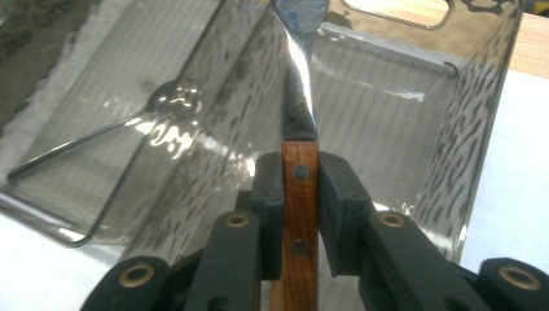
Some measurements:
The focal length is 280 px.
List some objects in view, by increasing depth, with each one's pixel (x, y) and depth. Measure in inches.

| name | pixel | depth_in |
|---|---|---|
| metal spoon | [301, 20] | 4.2 |
| metal spoon | [170, 97] | 6.8 |
| clear plastic basket | [411, 108] | 9.5 |

